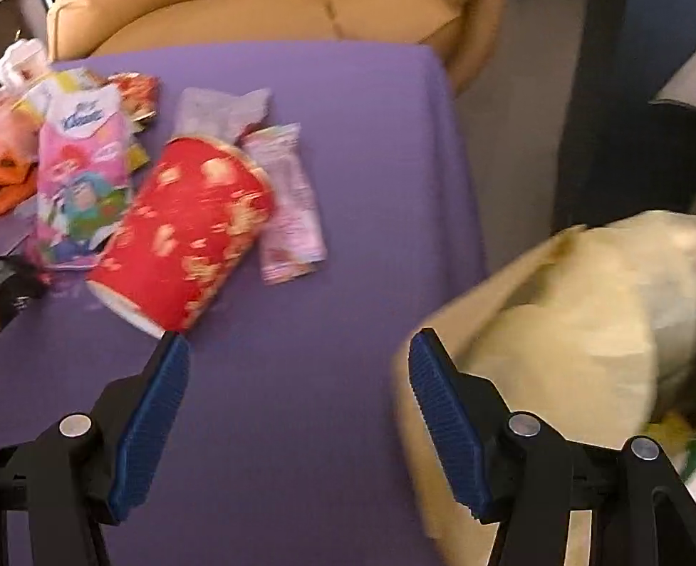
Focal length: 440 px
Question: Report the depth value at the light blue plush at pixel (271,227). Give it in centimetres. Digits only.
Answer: can't see any light blue plush

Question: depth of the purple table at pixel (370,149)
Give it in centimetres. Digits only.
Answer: 27.9

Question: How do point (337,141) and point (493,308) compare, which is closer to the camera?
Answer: point (493,308)

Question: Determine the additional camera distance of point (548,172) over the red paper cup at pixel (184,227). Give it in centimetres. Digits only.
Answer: 84.9

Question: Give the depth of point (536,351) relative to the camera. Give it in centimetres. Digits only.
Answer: 15.2

